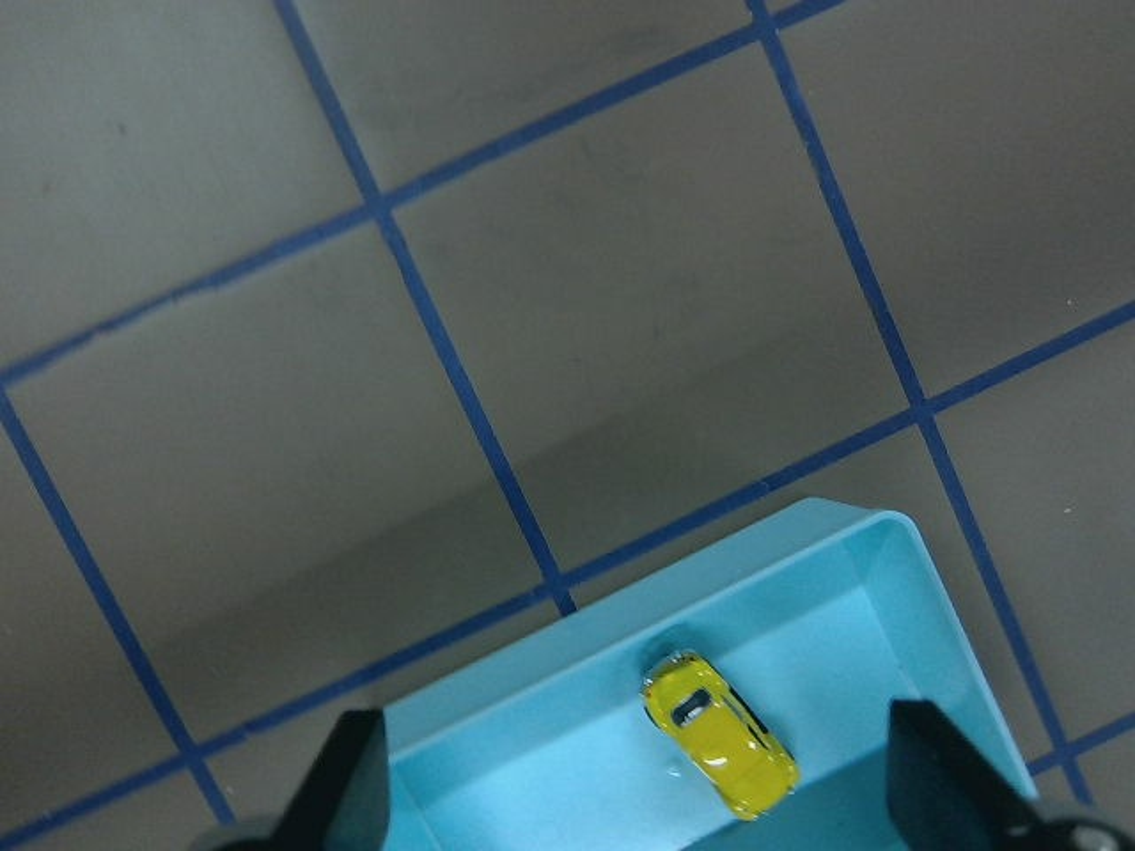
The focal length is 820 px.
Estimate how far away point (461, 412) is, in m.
0.47
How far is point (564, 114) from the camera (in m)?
0.46
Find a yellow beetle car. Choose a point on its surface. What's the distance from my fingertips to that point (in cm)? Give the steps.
Where the fingertips would meet: at (633, 728), depth ≈ 16.0 cm
Yellow beetle car: at (696, 708), depth ≈ 45.4 cm
Ahead = object depth - fingertip depth = 45.4 - 16.0 = 29.4 cm
Right of the fingertips ≈ 5.4 cm
Down from the fingertips ≈ 10.0 cm
Total distance = √(ahead² + right² + down²) = √(29.4² + 5.4² + 10.0²) = 31.5 cm
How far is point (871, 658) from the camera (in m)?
0.49
